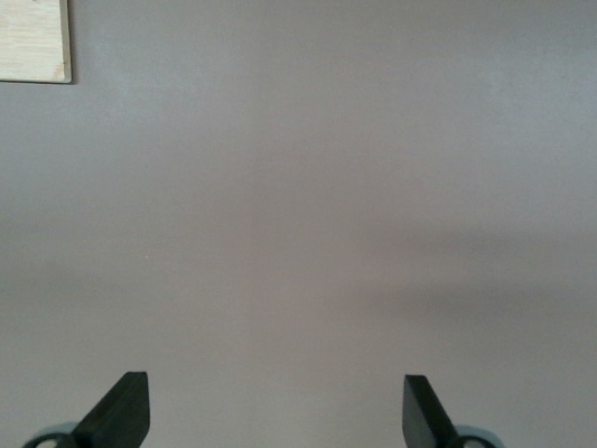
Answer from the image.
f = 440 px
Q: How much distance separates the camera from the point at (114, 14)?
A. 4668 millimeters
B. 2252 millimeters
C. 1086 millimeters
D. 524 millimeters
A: D
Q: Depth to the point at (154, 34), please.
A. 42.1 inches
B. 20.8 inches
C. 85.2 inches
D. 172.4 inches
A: B
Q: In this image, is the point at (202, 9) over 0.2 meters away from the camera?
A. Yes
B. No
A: A
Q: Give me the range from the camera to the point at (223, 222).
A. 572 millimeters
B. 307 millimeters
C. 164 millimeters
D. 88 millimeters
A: A
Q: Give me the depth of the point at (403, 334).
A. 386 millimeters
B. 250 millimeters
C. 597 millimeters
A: C
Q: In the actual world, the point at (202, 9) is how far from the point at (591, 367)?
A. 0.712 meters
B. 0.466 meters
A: A
